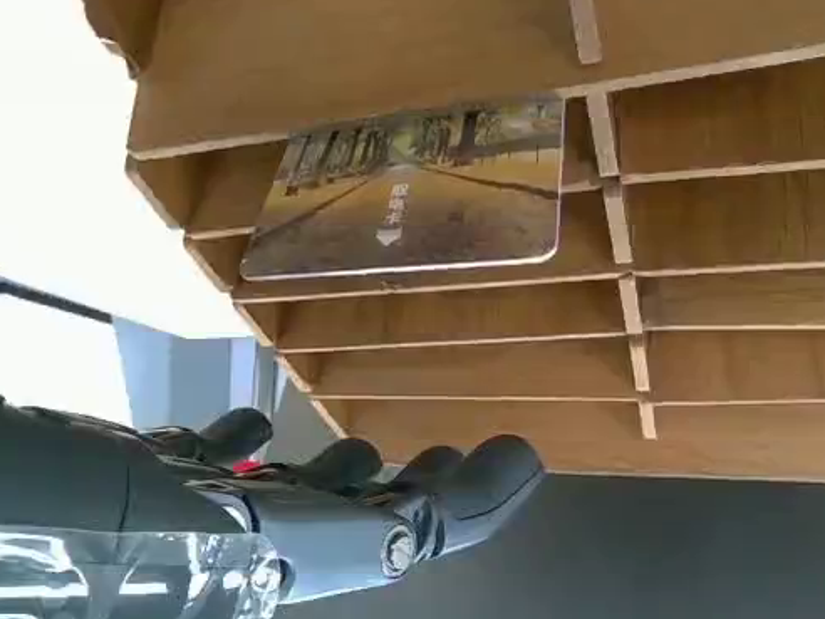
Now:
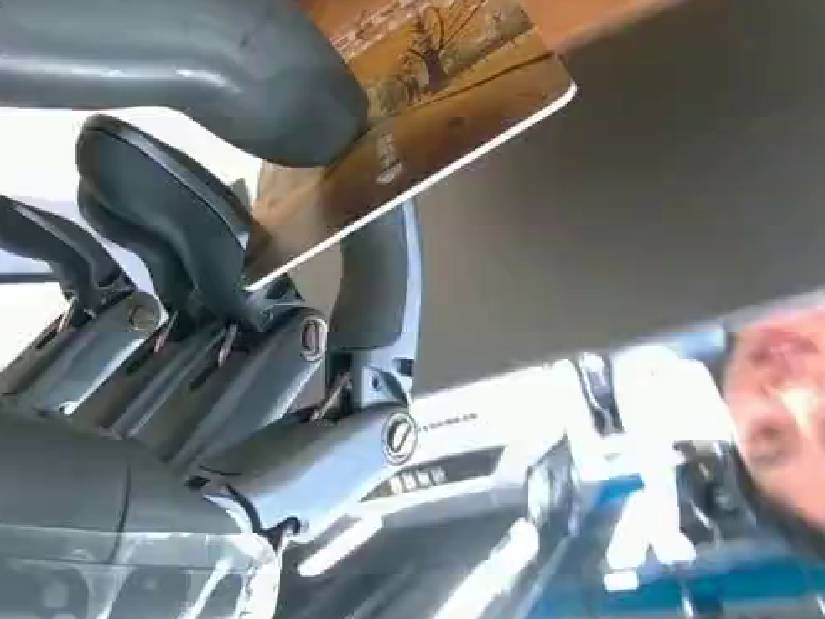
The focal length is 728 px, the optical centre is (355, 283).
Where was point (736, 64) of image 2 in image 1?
[743, 531]
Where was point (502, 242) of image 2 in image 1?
[462, 608]
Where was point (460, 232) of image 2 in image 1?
[425, 577]
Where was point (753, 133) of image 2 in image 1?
[740, 613]
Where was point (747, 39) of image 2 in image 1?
[760, 509]
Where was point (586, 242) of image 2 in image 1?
out of view
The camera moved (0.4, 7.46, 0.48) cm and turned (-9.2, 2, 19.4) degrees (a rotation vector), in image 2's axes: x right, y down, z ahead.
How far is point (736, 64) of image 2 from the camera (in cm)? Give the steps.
Same point in image 1: (743, 531)
Lens distortion: small
With the camera's turn undone = (743, 531) rotated by (9.2, -2, -19.4) degrees = (740, 275)
Disparity in y = 275 − 64 = 211 px
Pixels from centre = 275 − 283 = -8 px
Depth = (focal length × move down − pixels from centre × move ahead) ÷ disparity = (728 × 7.46 − (-8) × 0.48) ÷ 211 = (5430.88 − (-3.84)) ÷ 211 = 5434.72 ÷ 211 = 25.8 cm
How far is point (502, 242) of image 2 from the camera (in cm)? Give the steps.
Same point in image 1: (462, 608)
Lens distortion: small
With the camera's turn undone = (462, 608) rotated by (9.2, -2, -19.4) degrees = (509, 431)
Disparity in y = 431 − 242 = 189 px
Pixels from centre = 431 − 283 = 148 px
Depth = (focal length × move down − pixels from centre × move ahead) ÷ disparity = (728 × 7.46 − 148 × 0.48) ÷ 189 = (5430.88 − 71.04) ÷ 189 = 5359.84 ÷ 189 = 28.4 cm
